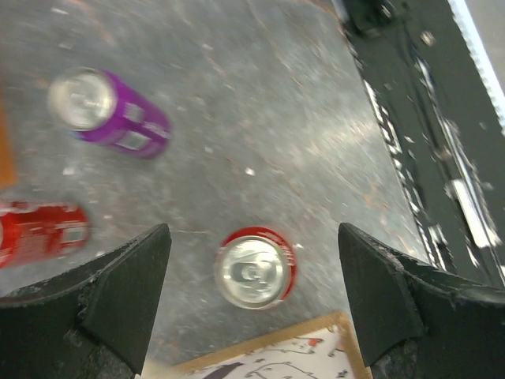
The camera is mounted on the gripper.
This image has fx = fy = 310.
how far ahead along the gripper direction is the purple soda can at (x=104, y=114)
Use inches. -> 5.0 in
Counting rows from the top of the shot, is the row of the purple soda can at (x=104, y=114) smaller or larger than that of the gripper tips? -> smaller
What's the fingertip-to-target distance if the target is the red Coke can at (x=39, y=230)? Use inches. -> 9.8 in
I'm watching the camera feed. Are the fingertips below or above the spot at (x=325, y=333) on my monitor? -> above
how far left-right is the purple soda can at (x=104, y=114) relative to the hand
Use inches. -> left: 4.8 in
